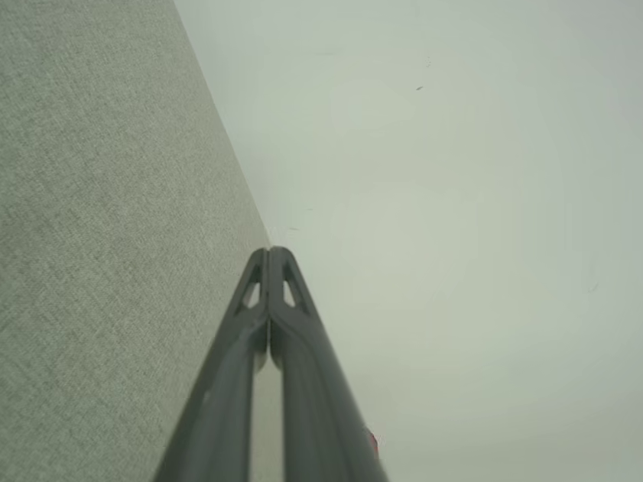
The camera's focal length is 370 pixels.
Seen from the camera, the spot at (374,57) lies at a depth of 447 millimetres.
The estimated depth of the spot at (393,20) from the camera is 435 millimetres.
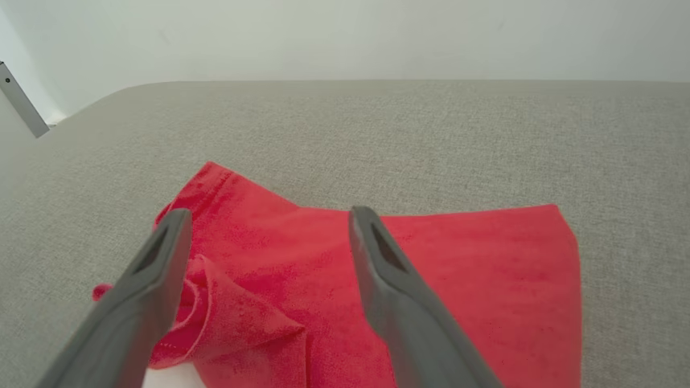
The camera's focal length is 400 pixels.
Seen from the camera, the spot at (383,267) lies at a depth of 89 millimetres.
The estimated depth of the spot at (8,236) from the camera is 315 millimetres.
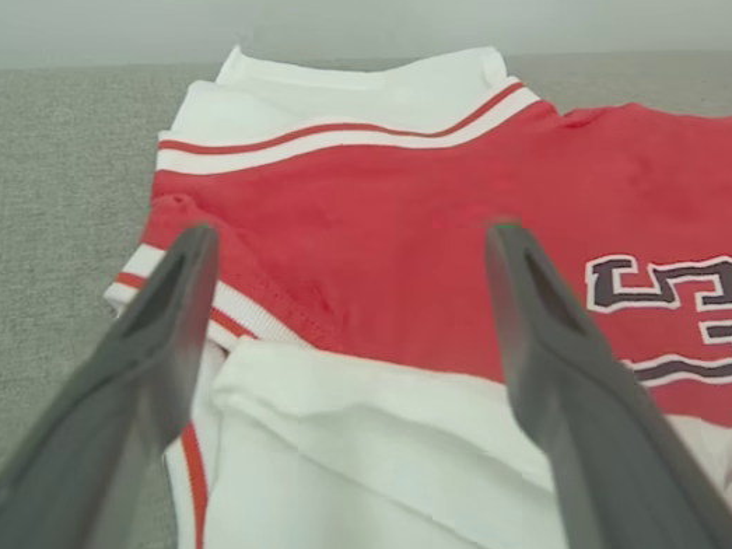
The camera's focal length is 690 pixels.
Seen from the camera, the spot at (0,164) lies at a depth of 245 millimetres.
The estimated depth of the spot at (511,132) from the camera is 284 millimetres.
